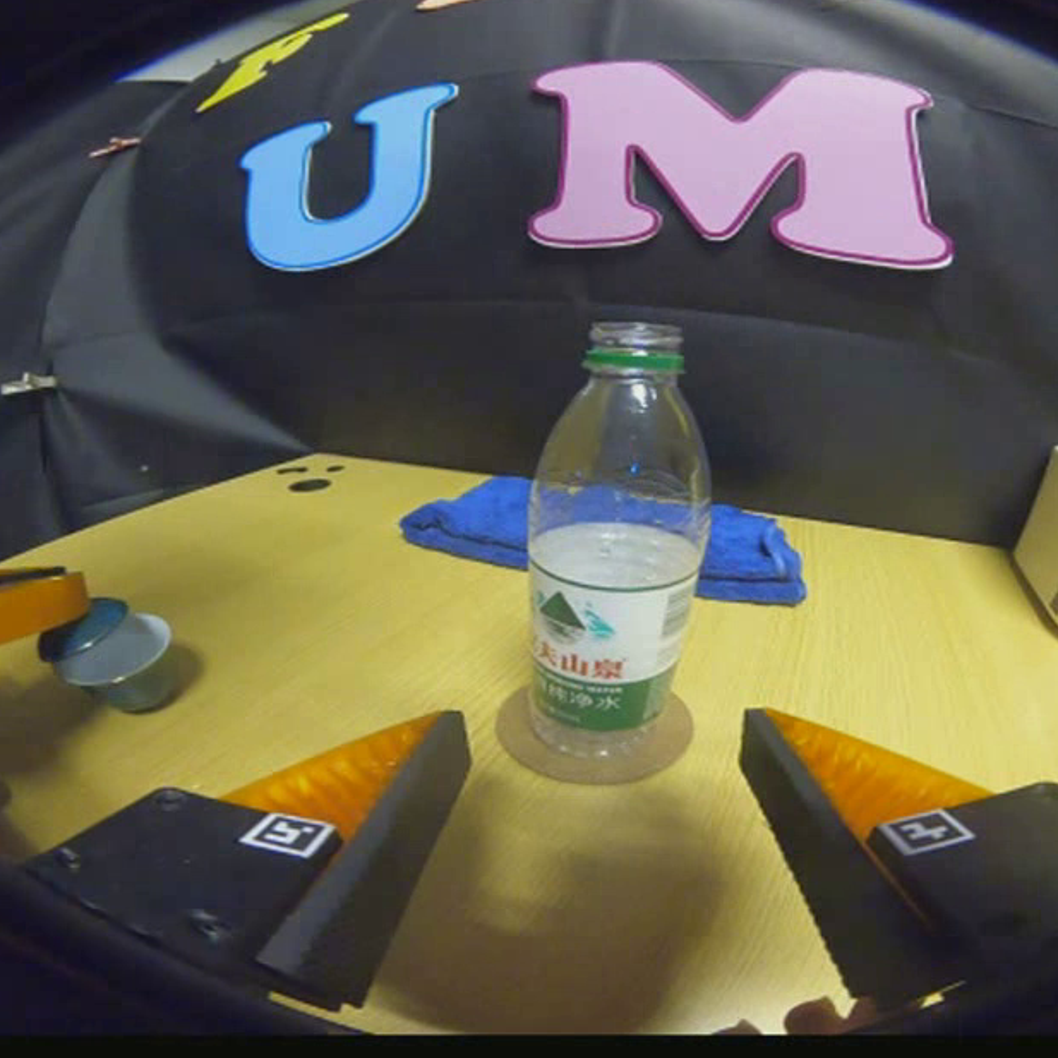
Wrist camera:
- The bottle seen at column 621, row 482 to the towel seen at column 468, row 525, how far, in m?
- ~0.288 meters
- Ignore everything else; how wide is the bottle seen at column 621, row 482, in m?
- ~0.061 meters
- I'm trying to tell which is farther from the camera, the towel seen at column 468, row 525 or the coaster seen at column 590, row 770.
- the towel
